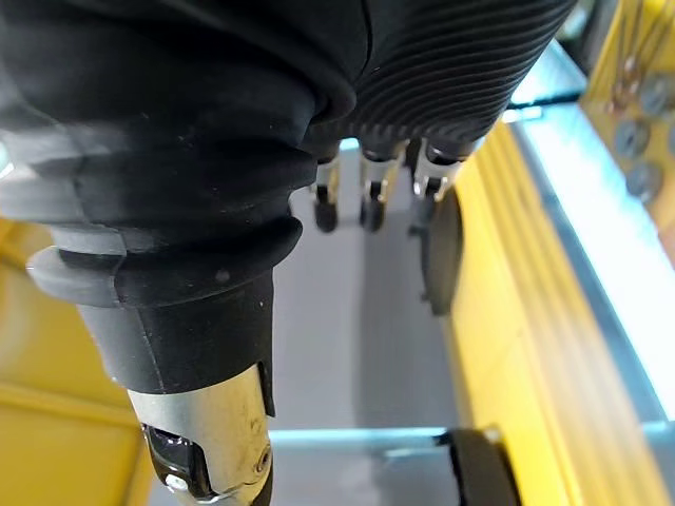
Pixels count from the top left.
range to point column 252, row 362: 8.0 centimeters
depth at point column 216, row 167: 5.2 centimeters
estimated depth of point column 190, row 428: 8.0 centimeters
